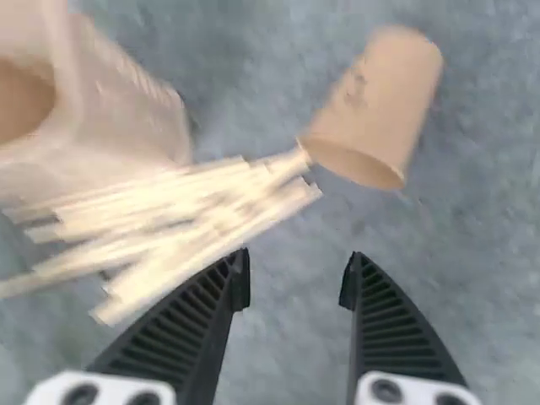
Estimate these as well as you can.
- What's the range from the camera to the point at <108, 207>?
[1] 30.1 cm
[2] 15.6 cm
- [1] 30.1 cm
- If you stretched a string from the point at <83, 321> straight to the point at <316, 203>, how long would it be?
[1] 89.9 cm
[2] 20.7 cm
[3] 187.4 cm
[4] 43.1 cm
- [2] 20.7 cm
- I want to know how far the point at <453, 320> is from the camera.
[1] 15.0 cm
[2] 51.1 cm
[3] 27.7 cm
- [3] 27.7 cm
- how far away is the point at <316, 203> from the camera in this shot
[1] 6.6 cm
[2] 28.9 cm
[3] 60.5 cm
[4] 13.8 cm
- [2] 28.9 cm
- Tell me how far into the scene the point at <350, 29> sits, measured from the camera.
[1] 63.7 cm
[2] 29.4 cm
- [2] 29.4 cm
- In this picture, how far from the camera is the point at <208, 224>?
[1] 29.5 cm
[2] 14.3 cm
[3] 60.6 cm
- [1] 29.5 cm
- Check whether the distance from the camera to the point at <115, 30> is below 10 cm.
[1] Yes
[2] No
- [2] No
